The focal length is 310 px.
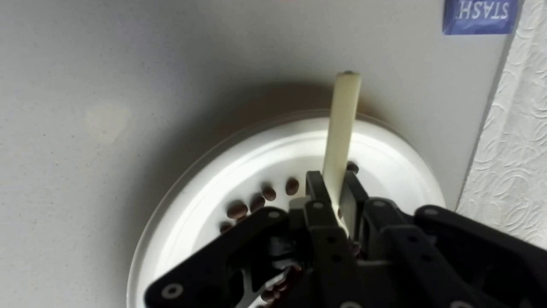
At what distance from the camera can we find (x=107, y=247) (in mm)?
175

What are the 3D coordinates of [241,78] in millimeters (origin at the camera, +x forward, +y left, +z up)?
(180, 20, 45)

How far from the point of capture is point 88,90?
15.7cm

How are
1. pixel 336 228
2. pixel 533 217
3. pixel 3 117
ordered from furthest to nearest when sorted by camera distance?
pixel 533 217 → pixel 3 117 → pixel 336 228

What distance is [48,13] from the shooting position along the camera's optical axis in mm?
145

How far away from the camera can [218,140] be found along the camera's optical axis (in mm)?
183

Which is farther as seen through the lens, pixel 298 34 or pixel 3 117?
pixel 298 34

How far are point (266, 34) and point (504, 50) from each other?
189 mm

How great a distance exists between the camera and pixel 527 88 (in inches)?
9.91

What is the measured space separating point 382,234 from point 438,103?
160mm

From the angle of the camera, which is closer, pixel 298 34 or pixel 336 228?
pixel 336 228

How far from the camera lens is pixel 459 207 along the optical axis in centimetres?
25.3

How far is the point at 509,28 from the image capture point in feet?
0.773

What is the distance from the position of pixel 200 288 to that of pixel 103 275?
12.4 centimetres

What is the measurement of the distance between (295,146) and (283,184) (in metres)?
0.027

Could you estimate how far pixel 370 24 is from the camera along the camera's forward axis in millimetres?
199

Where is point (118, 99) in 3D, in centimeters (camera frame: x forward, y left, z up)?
(16.2, 8.1, 2.9)
